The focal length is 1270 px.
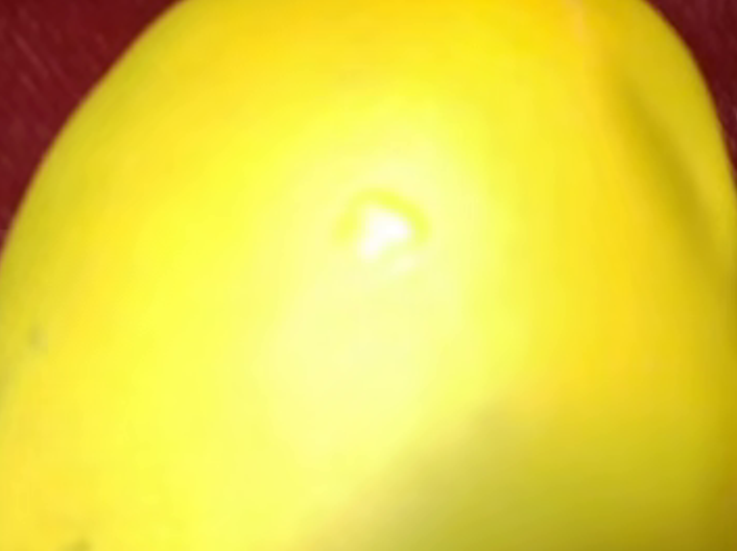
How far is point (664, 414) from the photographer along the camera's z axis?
78 millimetres

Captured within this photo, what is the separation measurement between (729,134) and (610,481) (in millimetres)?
107

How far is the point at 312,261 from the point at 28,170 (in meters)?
0.113

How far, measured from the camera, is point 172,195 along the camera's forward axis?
7.8 centimetres

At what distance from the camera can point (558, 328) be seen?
0.248 ft

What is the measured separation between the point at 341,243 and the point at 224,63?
0.016 m

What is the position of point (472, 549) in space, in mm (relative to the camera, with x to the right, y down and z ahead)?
(6, 15, 72)

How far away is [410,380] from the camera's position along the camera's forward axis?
0.239 ft

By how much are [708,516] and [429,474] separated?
19 millimetres

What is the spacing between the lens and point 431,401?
7.3cm

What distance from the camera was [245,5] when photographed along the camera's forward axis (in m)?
0.087

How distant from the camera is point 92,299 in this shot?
7.9 cm

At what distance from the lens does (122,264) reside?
78 mm

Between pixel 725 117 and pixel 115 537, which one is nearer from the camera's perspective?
pixel 115 537

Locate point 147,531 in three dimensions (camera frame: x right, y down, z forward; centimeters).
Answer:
(-1.3, 1.5, 7.3)

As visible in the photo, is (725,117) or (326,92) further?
(725,117)

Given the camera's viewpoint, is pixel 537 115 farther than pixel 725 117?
No

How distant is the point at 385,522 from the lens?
0.072m

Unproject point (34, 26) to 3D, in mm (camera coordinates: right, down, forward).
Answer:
(-46, -35, 174)
